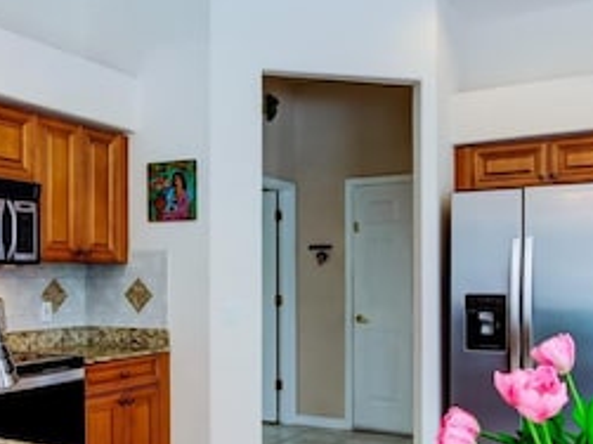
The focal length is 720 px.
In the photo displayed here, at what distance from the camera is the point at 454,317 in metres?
3.85

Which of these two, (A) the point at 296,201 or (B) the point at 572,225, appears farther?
(A) the point at 296,201

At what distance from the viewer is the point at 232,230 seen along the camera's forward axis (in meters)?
3.62

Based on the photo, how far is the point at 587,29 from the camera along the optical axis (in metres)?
4.37

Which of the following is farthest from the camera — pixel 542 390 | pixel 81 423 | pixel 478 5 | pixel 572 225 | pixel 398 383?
pixel 398 383

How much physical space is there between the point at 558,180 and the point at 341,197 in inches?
80.8

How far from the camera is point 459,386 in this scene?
379 centimetres

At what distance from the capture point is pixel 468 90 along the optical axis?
15.0 feet

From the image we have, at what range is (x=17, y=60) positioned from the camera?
316cm

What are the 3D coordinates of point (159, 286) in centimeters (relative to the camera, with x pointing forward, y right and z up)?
(371, -73, -34)

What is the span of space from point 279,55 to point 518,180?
59.6 inches

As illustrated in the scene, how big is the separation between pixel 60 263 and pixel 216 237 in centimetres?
85

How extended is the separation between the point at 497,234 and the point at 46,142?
91.6 inches

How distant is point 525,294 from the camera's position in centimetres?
367

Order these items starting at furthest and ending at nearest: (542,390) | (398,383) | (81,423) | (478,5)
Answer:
1. (398,383)
2. (478,5)
3. (81,423)
4. (542,390)

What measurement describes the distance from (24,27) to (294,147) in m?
2.70

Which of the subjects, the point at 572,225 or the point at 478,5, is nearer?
the point at 572,225

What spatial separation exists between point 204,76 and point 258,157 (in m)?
0.49

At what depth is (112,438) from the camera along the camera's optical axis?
3289mm

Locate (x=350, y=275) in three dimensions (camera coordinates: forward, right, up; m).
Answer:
(5.67, 0.41, -0.43)

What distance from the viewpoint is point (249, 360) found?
3.59 metres

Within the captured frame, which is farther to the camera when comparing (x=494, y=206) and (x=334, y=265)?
(x=334, y=265)

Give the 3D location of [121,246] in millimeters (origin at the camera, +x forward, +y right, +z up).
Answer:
(3798, -951, -137)
